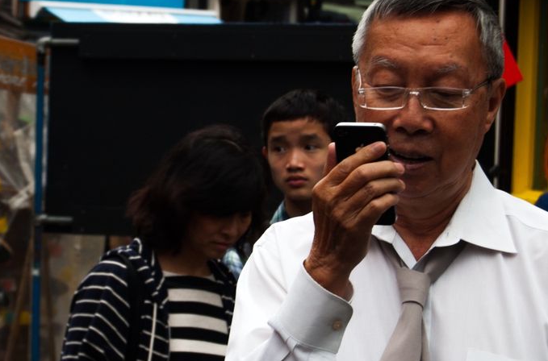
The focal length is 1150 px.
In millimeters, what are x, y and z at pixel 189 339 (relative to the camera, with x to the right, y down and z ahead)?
(-255, 479, 3447)

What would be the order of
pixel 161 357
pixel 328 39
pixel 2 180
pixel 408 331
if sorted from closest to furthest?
pixel 408 331, pixel 161 357, pixel 328 39, pixel 2 180

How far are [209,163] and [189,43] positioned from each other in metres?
2.25

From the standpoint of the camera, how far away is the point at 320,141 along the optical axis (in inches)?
172

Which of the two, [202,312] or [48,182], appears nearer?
[202,312]

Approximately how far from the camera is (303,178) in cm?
429

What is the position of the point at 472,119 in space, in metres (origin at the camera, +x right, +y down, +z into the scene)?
(0.37, -0.11, 2.19)

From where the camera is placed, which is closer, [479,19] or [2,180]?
[479,19]

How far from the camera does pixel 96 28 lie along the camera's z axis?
5898 mm

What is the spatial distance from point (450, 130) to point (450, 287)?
0.29 meters

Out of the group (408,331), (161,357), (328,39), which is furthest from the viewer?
(328,39)

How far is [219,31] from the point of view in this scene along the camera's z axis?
5702 mm

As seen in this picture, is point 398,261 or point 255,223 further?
point 255,223

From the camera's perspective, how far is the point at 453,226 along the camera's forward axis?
2170mm

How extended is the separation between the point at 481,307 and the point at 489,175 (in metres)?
5.54

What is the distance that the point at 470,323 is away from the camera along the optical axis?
210 cm

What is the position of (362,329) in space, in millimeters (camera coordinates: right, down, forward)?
(163, 275, 2128)

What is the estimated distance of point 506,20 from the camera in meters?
7.76

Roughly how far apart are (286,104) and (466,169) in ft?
7.22

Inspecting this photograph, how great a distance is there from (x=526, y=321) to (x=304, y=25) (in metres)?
3.59

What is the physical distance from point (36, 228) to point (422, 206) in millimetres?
4226

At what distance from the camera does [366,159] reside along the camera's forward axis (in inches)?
77.5

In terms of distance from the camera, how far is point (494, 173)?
775 cm
